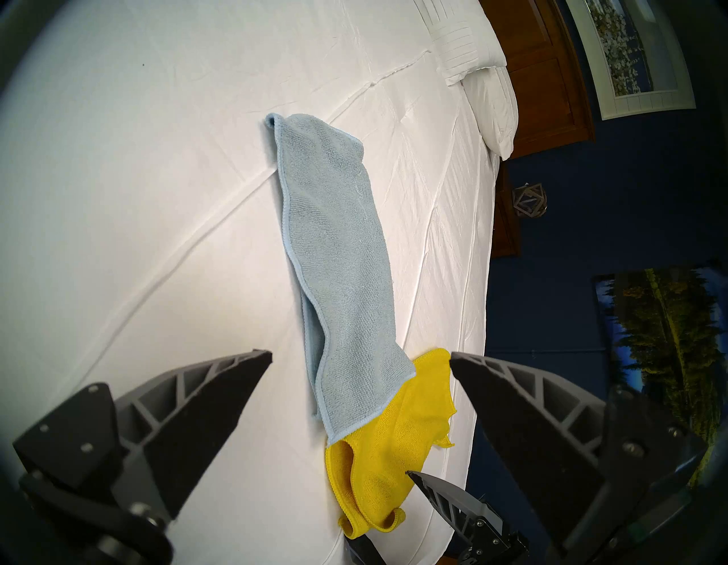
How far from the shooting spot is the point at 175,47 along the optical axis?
0.142 meters

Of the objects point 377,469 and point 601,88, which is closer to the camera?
point 377,469

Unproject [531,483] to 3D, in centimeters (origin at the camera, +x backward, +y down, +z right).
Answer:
(-6.1, 5.3, 4.4)

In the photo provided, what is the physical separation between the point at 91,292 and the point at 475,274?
0.773 m

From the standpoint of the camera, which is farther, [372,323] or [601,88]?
[601,88]

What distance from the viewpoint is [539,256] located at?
166.7cm

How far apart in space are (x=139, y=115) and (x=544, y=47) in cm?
196.3

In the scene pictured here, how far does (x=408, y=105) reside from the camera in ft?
1.674

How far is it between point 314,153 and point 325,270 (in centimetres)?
10.6

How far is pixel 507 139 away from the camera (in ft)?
3.559

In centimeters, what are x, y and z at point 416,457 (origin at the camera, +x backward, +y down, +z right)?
(-30.5, 20.7, 6.4)

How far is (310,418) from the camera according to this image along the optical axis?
200 mm

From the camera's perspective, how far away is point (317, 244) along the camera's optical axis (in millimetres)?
232

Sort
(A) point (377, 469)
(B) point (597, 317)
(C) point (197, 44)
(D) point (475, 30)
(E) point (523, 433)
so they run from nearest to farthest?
(E) point (523, 433) → (C) point (197, 44) → (A) point (377, 469) → (D) point (475, 30) → (B) point (597, 317)

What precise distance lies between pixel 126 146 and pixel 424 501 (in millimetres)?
478

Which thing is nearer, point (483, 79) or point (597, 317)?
point (483, 79)

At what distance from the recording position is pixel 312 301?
212 millimetres

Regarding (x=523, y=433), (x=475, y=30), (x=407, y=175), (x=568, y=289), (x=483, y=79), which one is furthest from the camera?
(x=568, y=289)

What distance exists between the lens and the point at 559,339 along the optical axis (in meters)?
1.281

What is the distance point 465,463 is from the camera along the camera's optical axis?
528 mm

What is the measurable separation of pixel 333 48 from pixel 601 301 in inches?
64.11

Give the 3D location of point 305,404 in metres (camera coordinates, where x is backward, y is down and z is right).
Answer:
(-0.198, 0.091, -0.041)

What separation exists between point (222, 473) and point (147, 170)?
0.170 metres
